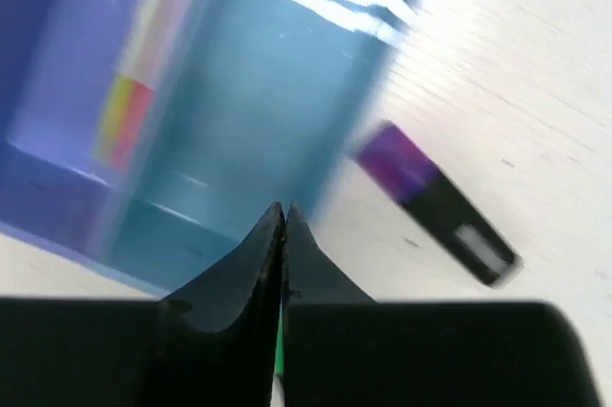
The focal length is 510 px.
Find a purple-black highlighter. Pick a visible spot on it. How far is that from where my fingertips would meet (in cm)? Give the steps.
Where the fingertips would meet: pixel (284, 214), depth ≈ 14.9 cm
Purple-black highlighter: pixel (392, 160), depth ≈ 25.0 cm
Forward = object depth - fingertip depth = 25.0 - 14.9 = 10.1 cm
Right of the fingertips ≈ 4.9 cm
Down from the fingertips ≈ -1.6 cm
Distance = √(forward² + right² + down²) = √(10.1² + 4.9² + (-1.6)²) = 11.3 cm
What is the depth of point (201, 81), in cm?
24.9
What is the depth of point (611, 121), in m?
0.264
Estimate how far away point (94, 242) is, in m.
0.193
